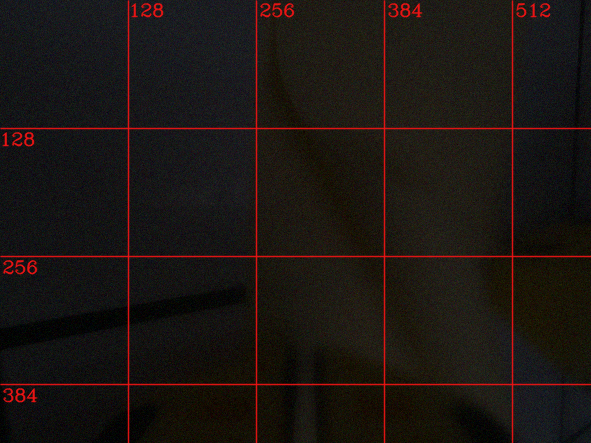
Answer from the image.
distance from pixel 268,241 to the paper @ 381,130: 0.04m
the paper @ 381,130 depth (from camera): 0.11m
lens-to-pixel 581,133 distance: 0.16m
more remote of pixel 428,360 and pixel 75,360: Pixel 428,360
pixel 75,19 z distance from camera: 0.07m
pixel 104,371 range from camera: 0.08m
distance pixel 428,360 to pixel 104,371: 0.09m
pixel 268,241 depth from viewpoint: 0.09m
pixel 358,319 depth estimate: 0.11m
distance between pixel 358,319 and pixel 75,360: 0.07m
